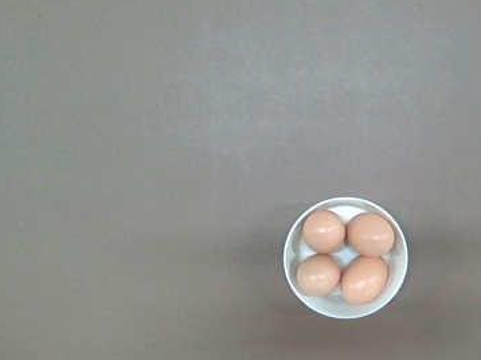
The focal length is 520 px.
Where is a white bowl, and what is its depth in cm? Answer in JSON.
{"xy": [331, 305], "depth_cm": 51.5}
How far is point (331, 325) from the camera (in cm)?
56.2
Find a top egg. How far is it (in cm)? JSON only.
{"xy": [324, 226], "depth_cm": 49.2}
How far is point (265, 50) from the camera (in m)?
0.516
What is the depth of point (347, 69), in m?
0.518
